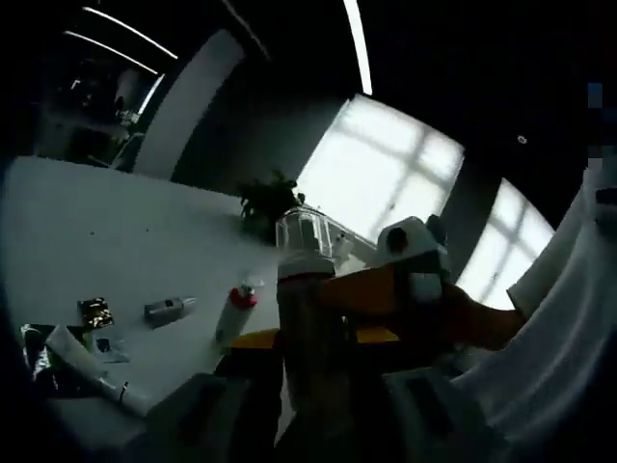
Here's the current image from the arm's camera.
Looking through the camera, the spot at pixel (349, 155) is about 2432mm away.
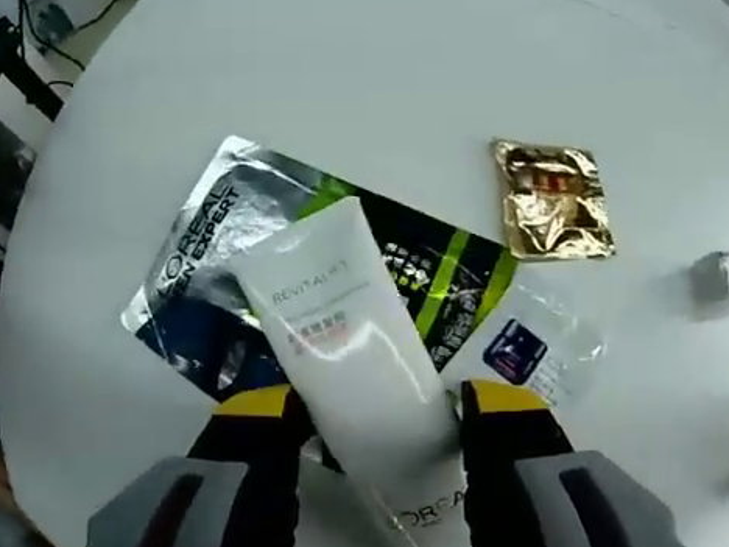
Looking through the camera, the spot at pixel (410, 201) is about 147mm away.
